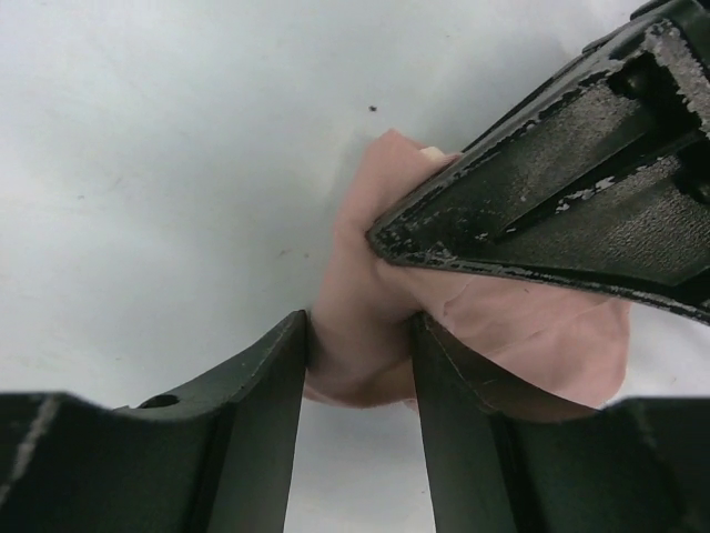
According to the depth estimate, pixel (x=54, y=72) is 4.3 inches from the camera.
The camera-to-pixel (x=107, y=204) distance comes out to 4.8 inches.
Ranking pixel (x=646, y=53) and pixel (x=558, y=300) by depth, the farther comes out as pixel (x=558, y=300).
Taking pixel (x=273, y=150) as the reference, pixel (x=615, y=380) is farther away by 2.5 inches.
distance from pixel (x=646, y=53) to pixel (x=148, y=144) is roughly 4.8 inches
